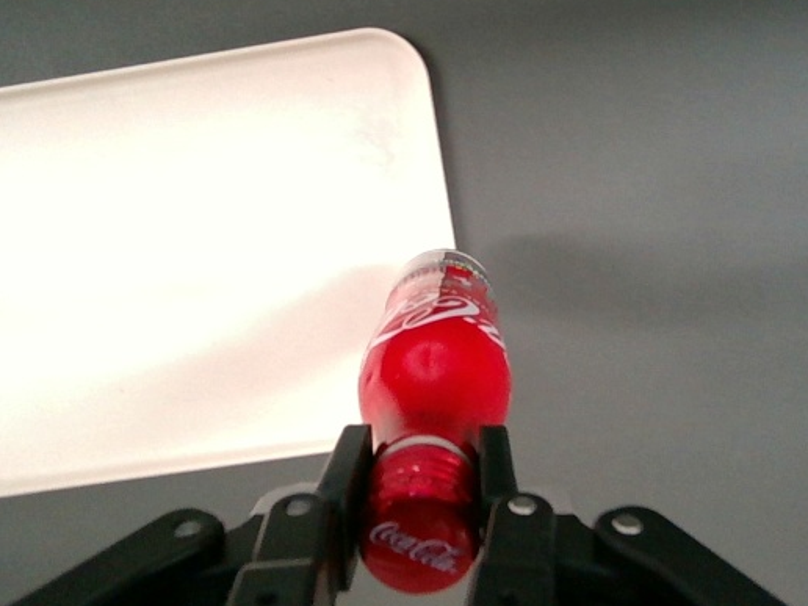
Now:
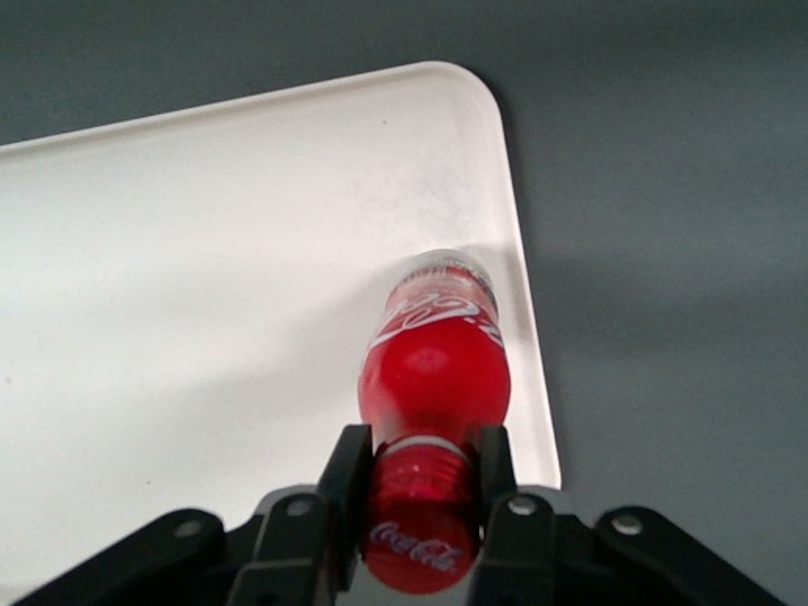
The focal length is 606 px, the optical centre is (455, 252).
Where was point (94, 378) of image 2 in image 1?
[73, 298]
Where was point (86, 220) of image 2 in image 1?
[66, 157]
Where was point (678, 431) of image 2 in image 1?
[578, 353]
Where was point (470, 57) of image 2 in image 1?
[408, 25]
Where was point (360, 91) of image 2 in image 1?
[309, 52]
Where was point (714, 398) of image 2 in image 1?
[608, 325]
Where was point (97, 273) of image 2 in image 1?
[76, 205]
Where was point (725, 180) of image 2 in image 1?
[619, 139]
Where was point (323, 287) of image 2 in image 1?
[275, 222]
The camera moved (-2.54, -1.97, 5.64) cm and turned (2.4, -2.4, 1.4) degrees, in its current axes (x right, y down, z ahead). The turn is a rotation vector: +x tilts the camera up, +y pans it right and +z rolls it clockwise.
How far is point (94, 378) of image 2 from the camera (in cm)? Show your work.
Same point in image 1: (73, 298)
Lens distortion: small
With the camera's turn undone = (73, 298) rotated by (-2.4, 2.4, -1.4) degrees = (108, 331)
Shift in y = 331 - 378 = -47 px
Pixels from centre = 331 - 252 = 79 px
Depth = (focal length * move down - pixels from centre * move ahead) / shift = (606 * (-1.97) - 79 * 5.64) / (-47) = (-1193.82 - 445.56) / (-47) = -1639.38 / (-47) = 34.9 cm
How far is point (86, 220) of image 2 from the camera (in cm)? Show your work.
Same point in image 1: (66, 157)
Lens distortion: small
With the camera's turn undone = (66, 157) rotated by (-2.4, 2.4, -1.4) degrees = (101, 194)
Shift in y = 194 - 220 = -26 px
Pixels from centre = 194 - 252 = -58 px
Depth = (focal length * move down - pixels from centre * move ahead) / shift = (606 * (-1.97) - (-58) * 5.64) / (-26) = (-1193.82 - (-327.12)) / (-26) = -866.7 / (-26) = 33.3 cm
